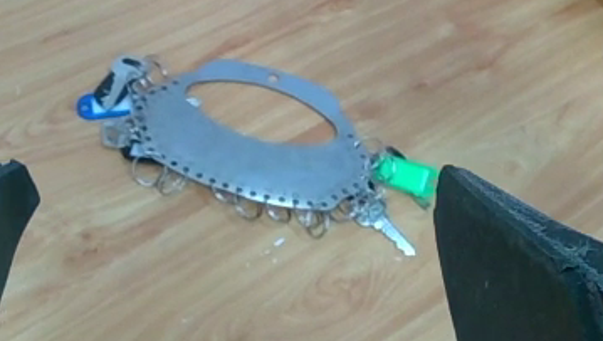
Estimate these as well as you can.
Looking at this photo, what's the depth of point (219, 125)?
0.518 m
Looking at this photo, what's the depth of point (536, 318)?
0.106 m
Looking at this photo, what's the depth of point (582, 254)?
0.103 m
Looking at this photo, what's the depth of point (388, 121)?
0.547 m
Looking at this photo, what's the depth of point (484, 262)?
0.127 m
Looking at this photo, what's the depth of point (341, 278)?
0.480 m
